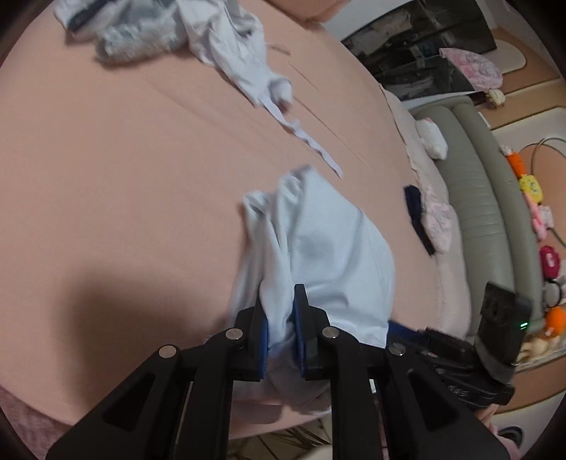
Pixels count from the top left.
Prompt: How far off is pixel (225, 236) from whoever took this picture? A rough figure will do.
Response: ~14 cm

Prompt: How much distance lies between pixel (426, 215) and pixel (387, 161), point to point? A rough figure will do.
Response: ~17 cm

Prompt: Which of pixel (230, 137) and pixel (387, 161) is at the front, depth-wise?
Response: pixel (230, 137)

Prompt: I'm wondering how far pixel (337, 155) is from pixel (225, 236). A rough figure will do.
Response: ~21 cm

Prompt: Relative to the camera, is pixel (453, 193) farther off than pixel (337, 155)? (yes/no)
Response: yes

